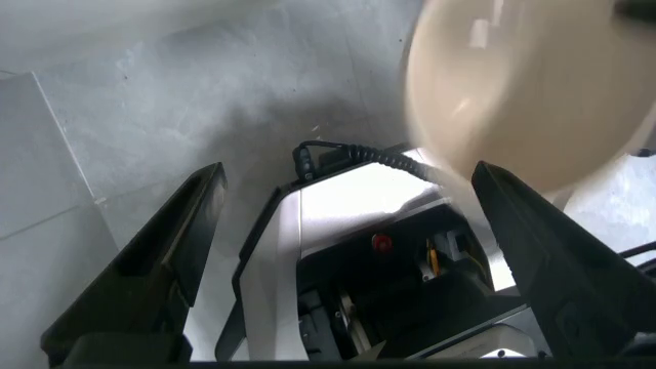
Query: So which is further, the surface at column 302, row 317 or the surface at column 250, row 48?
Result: the surface at column 250, row 48
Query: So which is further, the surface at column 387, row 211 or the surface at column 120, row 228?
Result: the surface at column 120, row 228
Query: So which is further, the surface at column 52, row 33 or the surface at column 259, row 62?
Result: the surface at column 259, row 62
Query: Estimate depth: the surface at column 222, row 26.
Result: approx. 591 millimetres
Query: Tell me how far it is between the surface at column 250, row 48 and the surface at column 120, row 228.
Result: approx. 431 millimetres
